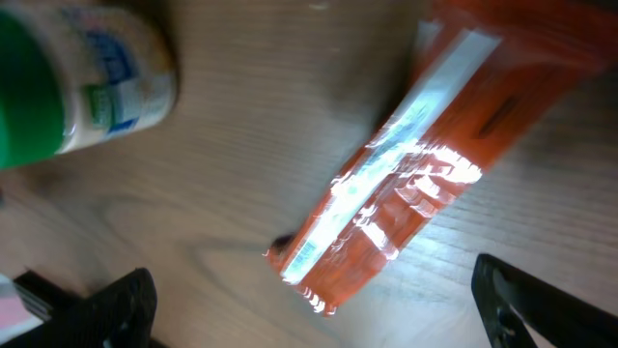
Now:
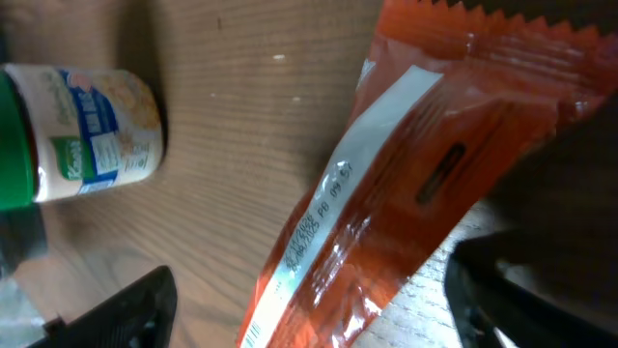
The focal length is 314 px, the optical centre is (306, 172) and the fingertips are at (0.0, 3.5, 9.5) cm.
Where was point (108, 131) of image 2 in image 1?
[130, 78]
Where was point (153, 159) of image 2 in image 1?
[167, 104]
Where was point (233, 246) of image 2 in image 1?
[253, 184]
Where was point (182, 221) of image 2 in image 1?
[194, 165]
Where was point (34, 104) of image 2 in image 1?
[60, 51]
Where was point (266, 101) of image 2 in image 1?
[297, 48]
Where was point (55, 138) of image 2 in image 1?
[85, 86]
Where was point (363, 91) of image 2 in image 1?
[431, 52]
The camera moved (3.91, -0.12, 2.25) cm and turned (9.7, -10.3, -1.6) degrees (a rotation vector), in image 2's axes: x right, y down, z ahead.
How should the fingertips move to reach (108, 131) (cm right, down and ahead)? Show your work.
Match in image 1: (130, 78)
Lens distortion: small
With the camera's turn undone = (130, 78) rotated by (-9.7, 10.3, 1.6) degrees = (204, 135)
Parallax in x = 204 - 108 = 96 px
Pixels from centre = 204 - 306 = -102 px
Depth = (focal length * move right - pixels from centre * move ahead) / parallax = (314 * 3.91 - (-102) * 2.25) / 96 = (1227.74 - (-229.5)) / 96 = 1457.24 / 96 = 15.2 cm
Right of the camera = (x - centre x) * depth / focal length = (108 - 306) * 15.2 / 314 = -9.6 cm
Down from the camera = (y - centre y) * depth / focal length = (131 - 172) * 15.2 / 314 = -2.0 cm
Offset = (right, down, depth) - fingertips = (-9.6, -2.0, 15.2) - (0.0, 3.5, 9.5) = (-9.6, -5.5, 5.7) cm
Between the fingers? no
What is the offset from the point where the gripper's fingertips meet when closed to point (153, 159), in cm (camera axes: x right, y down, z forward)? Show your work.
Match in image 1: (167, 104)
Lens distortion: small
With the camera's turn undone = (167, 104) rotated by (-9.7, 10.3, 1.6) degrees = (234, 158)
Parallax in x = 234 - 153 = 81 px
Pixels from centre = 234 - 306 = -72 px
Depth = (focal length * move right - pixels from centre * move ahead) / parallax = (314 * 3.91 - (-72) * 2.25) / 81 = (1227.74 - (-162)) / 81 = 1389.74 / 81 = 17.2 cm
Right of the camera = (x - centre x) * depth / focal length = (153 - 306) * 17.2 / 314 = -8.4 cm
Down from the camera = (y - centre y) * depth / focal length = (159 - 172) * 17.2 / 314 = -0.7 cm
Offset = (right, down, depth) - fingertips = (-8.4, -0.7, 17.2) - (0.0, 3.5, 9.5) = (-8.4, -4.2, 7.7) cm
Between the fingers? no
